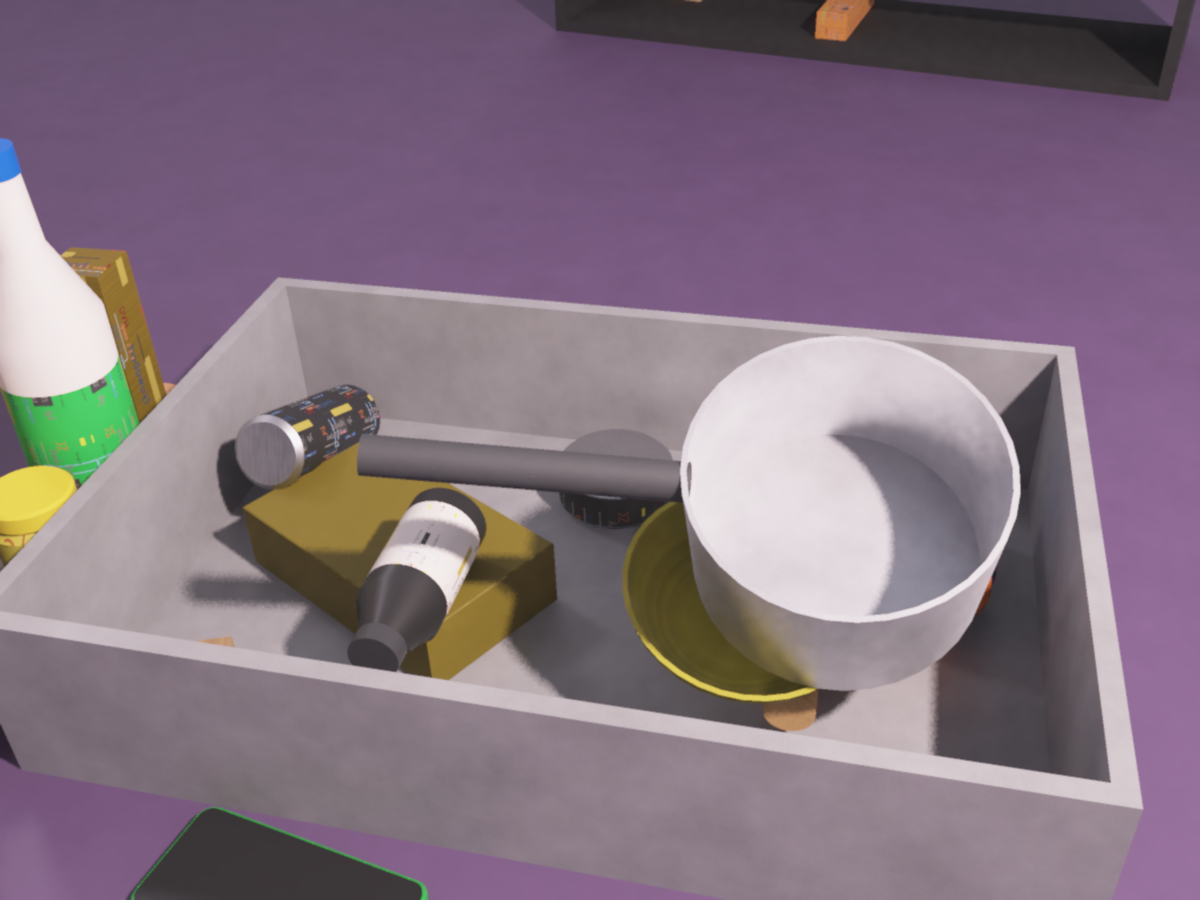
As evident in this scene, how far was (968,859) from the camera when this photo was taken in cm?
58.4

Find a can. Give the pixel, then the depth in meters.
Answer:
(304,435), 0.853 meters

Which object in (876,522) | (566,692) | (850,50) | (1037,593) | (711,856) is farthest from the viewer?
(850,50)

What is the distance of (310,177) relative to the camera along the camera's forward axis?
4.733 ft

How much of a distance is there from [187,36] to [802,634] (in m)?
1.66

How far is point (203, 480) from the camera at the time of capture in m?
0.88

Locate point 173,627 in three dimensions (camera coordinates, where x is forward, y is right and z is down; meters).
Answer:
(0.822, -0.284, 0.118)

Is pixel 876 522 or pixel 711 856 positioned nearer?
pixel 711 856

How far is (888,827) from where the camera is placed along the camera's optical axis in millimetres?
584

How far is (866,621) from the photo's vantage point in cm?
58.4

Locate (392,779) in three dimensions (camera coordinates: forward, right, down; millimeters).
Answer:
(652, -110, 174)

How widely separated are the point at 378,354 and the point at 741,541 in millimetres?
393

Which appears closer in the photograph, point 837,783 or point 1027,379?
point 837,783

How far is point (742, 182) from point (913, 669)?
84.7cm

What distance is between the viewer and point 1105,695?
0.59m

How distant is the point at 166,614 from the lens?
2.731ft

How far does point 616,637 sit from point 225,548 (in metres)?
0.30

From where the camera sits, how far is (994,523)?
2.155 ft
